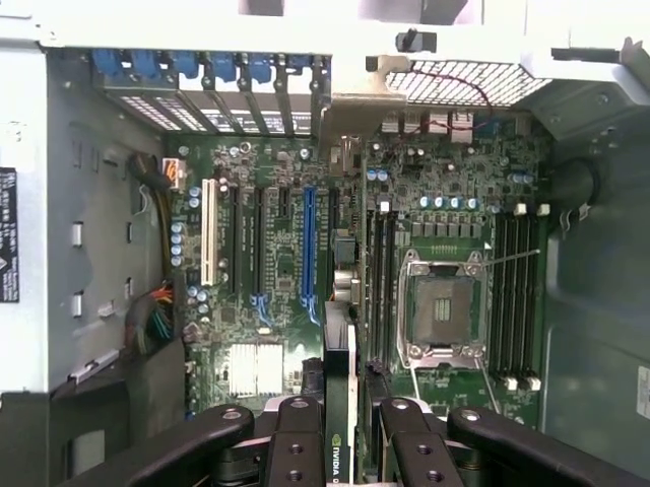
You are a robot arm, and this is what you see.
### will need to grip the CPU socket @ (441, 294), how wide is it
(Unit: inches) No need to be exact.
Around 3 inches

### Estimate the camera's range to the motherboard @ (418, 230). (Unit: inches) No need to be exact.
Around 13 inches

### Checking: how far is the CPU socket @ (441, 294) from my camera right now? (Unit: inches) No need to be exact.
Around 13 inches

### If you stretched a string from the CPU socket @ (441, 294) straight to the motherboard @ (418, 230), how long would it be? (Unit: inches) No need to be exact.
Around 2 inches

